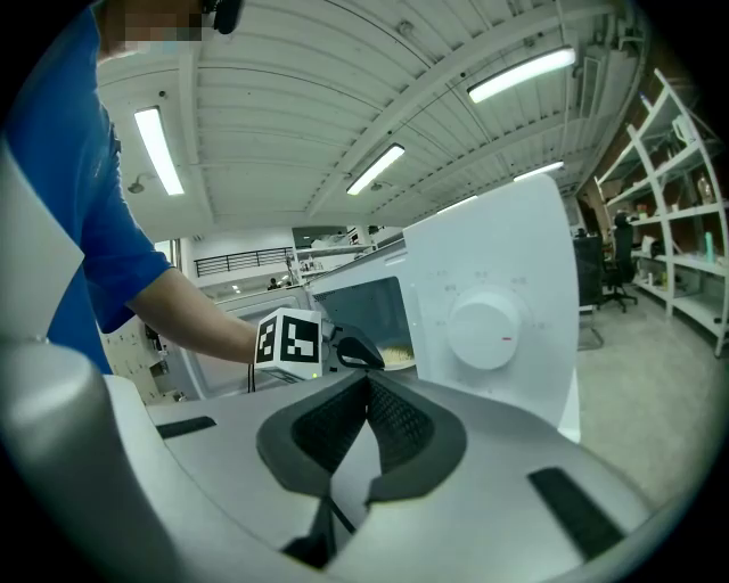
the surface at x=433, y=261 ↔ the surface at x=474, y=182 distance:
4.89 meters
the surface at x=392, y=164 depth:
2.56 meters
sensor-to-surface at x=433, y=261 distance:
0.10 meters
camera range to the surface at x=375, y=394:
0.09 meters
